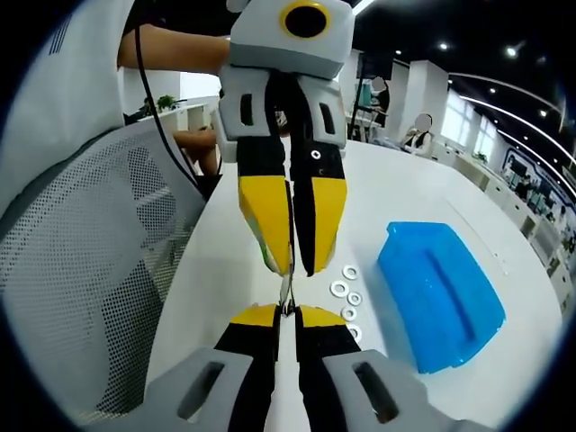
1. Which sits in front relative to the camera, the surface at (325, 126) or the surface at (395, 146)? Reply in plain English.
Between the surface at (325, 126) and the surface at (395, 146), the one that comes first in depth is the surface at (325, 126).
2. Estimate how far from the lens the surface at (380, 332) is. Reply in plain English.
From the viewpoint of this photo, the surface at (380, 332) is 14.0 cm away.
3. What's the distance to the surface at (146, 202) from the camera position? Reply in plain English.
The range from the camera to the surface at (146, 202) is 19.0 cm.
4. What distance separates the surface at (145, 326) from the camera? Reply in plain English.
Looking through the camera, the surface at (145, 326) is about 14.4 cm away.
